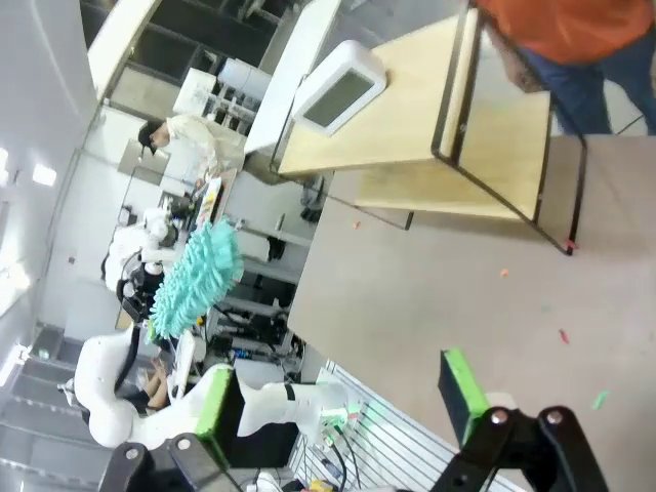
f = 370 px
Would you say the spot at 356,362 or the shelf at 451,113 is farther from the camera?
The spot at 356,362 is more distant.
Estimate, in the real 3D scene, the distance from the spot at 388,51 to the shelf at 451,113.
That's roughly 20.1 centimetres.
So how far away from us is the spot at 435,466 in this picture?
Maybe 73.2 centimetres.
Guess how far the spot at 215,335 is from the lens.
Somewhere near 231.3 centimetres.
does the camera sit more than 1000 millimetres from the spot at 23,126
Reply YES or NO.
YES
